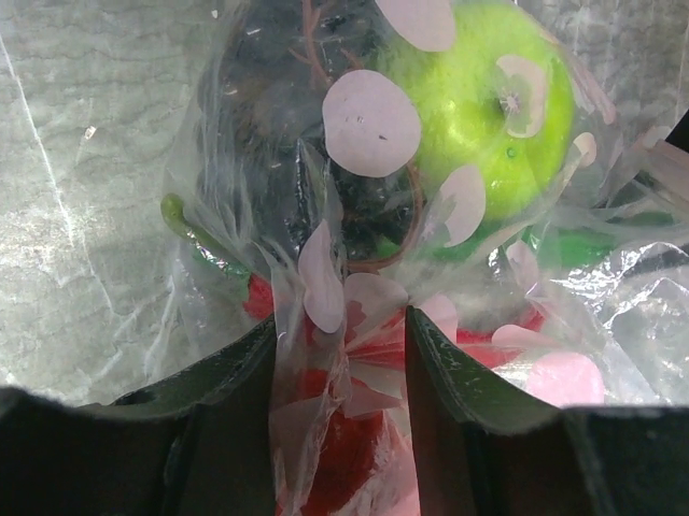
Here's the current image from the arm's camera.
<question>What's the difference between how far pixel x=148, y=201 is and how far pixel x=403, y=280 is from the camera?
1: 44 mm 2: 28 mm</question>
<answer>2</answer>
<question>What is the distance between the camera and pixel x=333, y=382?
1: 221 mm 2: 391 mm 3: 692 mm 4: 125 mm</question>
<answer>4</answer>
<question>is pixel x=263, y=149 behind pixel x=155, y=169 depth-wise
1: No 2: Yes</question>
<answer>1</answer>
